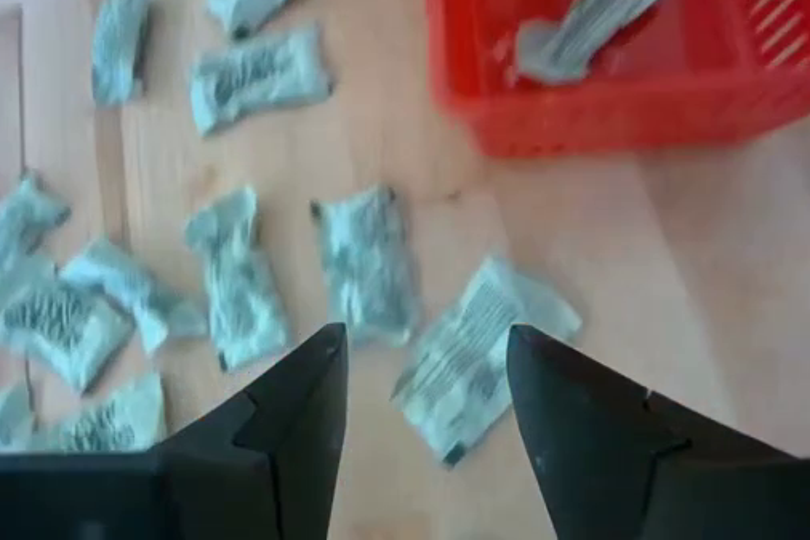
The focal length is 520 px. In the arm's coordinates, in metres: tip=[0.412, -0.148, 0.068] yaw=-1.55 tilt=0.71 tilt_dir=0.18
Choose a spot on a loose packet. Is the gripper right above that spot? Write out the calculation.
Loose packet: at (471, 358)
Going straight down, the gripper lands at: (439, 378)
Gap right in the image ≈ 0.009 m
Gap up in the image ≈ 0.005 m
Image right, in the arm's axes = (cos(yaw), sin(yaw)) = (cos(-1.55), sin(-1.55)) = (0.021, -1.000)
Image up, in the arm's axes = (-sin(yaw), cos(yaw)) = (1.000, 0.021)
Move = gap right · image right + gap up · image up = 0.009 · (0.021, -1.000) + 0.005 · (1.000, 0.021) = (0.005, -0.009) m
Target = tip + move = (0.412, -0.148) + (0.005, -0.009) = (0.417, -0.157) m
Length of the move = √(0.005² + (-0.009)²) = 0.010 m
Lined up (within 0.02 m)? 0.010 < 0.02, so yes
